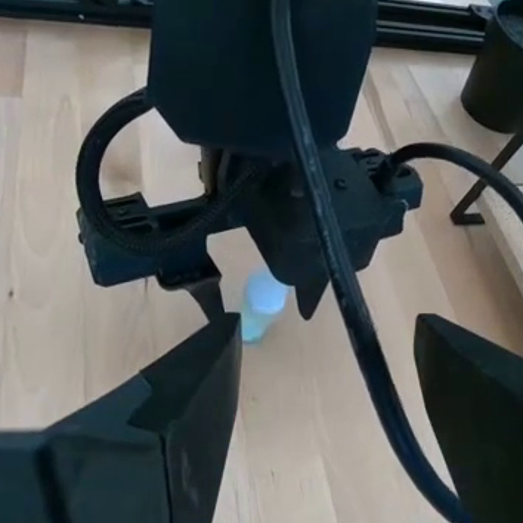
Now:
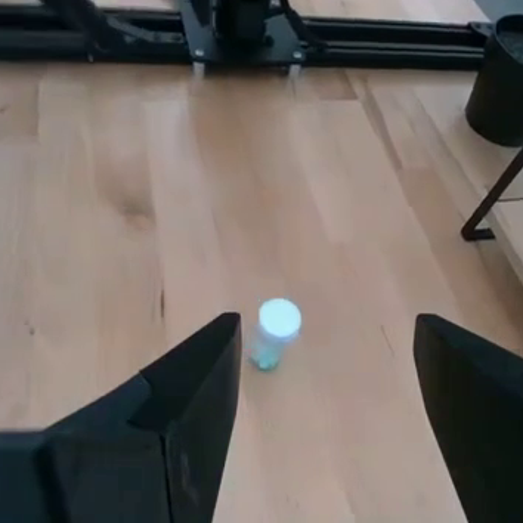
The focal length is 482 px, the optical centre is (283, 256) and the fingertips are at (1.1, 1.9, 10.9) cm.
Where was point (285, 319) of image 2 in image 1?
[272, 294]
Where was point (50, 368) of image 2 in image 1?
[30, 334]
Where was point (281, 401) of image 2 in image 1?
[265, 373]
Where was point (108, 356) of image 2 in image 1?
[91, 324]
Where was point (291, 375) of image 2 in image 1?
[277, 350]
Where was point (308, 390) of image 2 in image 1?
[294, 366]
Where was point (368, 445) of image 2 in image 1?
[352, 423]
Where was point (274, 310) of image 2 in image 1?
[261, 287]
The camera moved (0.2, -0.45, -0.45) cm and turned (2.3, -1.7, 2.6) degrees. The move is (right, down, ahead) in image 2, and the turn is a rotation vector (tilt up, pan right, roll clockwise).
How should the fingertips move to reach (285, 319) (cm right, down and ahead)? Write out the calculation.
Match in image 1: (272, 294)
Lens distortion: small
Without the rotation = (272, 294) rotated by (-2.3, 1.7, -2.6) degrees = (288, 314)
Shift in y = 314 - 319 = -5 px, too small to triangulate
Depth ≈ 29.8 cm
Right of the camera = (x - centre x) * depth / focal length = (285 - 283) * 29.8 / 482 = 0.1 cm
Down from the camera = (y - centre y) * depth / focal length = (319 - 256) * 29.8 / 482 = 3.9 cm
Offset = (right, down, depth) - fingertips = (0.1, 3.9, 29.8) - (1.1, 1.9, 10.9) = (-1.0, 2.0, 18.9) cm
If I closed now, would that point be between the fingertips? no
